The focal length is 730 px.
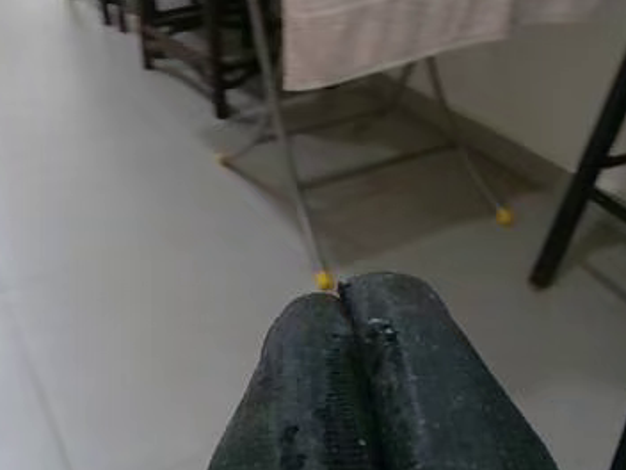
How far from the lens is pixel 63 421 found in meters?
1.091

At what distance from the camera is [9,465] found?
1022mm

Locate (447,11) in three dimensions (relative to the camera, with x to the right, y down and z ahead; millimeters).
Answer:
(183, -305, 991)

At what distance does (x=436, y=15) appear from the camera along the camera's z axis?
0.985 meters

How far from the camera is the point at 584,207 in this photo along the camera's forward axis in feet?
3.905

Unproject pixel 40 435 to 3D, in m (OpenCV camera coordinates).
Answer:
(-0.403, 0.296, 1.068)

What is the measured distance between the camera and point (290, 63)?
0.913 metres

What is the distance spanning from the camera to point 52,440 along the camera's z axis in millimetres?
1059

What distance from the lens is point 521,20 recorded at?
107.9cm

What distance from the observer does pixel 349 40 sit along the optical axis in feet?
3.073

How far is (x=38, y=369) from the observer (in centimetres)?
118.0
